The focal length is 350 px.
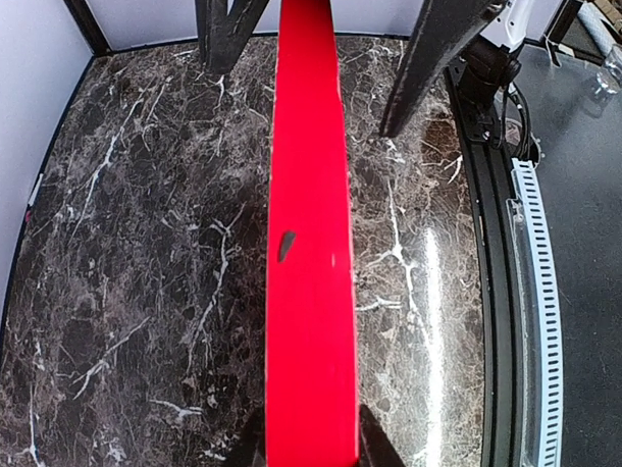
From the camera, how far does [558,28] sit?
54.9cm

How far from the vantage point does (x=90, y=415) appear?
1.166ft

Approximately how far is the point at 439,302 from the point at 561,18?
68.3 cm

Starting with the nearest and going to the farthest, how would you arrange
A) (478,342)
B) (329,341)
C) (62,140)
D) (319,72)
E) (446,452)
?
(329,341)
(319,72)
(446,452)
(478,342)
(62,140)

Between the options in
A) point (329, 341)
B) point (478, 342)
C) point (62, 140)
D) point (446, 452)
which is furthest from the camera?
point (62, 140)

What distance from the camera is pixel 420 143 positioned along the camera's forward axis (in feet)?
1.599

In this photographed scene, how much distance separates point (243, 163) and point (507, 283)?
1.305 feet

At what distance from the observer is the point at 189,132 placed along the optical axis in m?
0.504

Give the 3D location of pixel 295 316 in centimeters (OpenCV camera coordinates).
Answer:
(-0.3, 1.8, 7.6)

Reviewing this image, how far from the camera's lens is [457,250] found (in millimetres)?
429

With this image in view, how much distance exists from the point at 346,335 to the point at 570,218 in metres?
0.539

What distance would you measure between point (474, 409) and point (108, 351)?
469 mm

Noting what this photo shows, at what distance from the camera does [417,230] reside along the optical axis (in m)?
0.439

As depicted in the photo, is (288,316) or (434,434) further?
(434,434)

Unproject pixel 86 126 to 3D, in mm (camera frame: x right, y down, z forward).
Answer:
(-405, -193, 521)

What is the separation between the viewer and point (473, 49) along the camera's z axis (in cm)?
40.1

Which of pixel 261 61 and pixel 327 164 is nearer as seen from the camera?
pixel 327 164

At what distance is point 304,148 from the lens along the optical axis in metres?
0.094

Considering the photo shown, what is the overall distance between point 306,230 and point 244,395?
1.157ft

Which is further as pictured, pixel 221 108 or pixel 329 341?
pixel 221 108

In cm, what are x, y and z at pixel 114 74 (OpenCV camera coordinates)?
(-38.6, -31.4, 56.6)

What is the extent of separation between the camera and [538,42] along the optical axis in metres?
0.593

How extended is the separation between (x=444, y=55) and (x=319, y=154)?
47mm
